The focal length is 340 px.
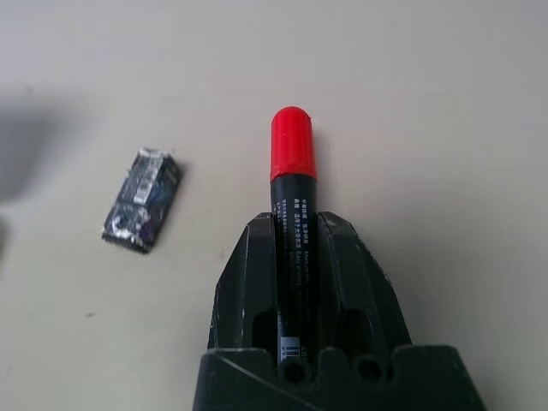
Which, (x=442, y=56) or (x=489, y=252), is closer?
(x=489, y=252)

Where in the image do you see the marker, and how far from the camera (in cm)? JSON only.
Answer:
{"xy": [293, 154], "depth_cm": 12.1}

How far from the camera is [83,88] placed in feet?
0.591

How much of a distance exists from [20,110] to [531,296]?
9.87 inches

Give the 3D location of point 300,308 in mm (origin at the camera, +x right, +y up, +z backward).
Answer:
(10, -32, -104)

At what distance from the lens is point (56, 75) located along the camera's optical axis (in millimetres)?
186

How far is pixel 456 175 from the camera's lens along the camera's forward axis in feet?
0.471

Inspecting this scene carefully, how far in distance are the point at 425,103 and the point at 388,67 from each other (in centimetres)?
2.7

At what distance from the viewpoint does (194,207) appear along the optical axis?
0.483 ft

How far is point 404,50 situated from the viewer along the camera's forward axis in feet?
0.569

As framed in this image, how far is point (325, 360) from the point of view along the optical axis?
0.061 metres

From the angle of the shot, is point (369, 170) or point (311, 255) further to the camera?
point (369, 170)

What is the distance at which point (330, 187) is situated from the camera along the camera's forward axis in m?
0.146

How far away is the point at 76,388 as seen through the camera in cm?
12.2

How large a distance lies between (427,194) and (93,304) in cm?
14.4

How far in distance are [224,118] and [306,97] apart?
41mm

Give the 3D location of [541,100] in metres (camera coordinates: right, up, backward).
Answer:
(0.126, 0.048, -0.155)
